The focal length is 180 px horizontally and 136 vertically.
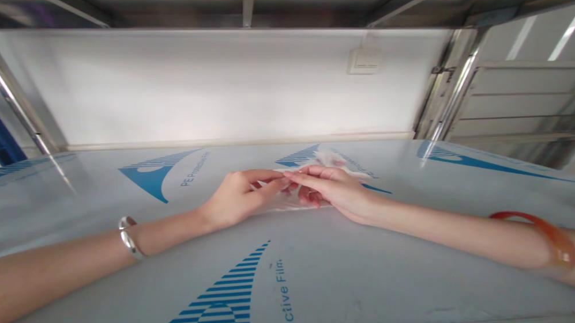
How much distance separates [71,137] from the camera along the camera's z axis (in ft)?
1.519

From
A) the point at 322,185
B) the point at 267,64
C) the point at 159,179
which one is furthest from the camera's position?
the point at 267,64

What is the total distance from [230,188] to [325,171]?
0.133 m

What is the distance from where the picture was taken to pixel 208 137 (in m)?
0.571

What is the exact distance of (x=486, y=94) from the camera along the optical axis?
0.716 metres

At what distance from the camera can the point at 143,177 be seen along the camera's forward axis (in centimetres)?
33.1

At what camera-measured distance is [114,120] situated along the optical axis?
0.478 m

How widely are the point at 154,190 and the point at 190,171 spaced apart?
0.082 metres

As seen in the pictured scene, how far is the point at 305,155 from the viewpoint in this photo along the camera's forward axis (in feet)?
1.593

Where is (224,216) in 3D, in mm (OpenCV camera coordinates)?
(-68, 78, 199)

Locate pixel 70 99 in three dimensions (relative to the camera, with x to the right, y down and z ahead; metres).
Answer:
(-0.629, -0.236, 0.422)

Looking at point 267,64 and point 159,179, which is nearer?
point 159,179

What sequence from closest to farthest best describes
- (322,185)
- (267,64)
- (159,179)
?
(322,185) → (159,179) → (267,64)

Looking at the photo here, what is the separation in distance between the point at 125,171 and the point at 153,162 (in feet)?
0.207

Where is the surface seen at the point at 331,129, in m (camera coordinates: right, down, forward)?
(0.147, -0.151, 0.656)

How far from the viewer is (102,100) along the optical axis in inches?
17.58

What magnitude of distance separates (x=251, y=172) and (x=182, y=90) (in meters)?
0.483

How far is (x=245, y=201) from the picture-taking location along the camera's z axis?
20.8 centimetres

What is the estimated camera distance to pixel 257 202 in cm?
21.2

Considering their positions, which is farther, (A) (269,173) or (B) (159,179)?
(B) (159,179)

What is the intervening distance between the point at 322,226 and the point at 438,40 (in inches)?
31.40

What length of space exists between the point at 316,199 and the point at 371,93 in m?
0.556
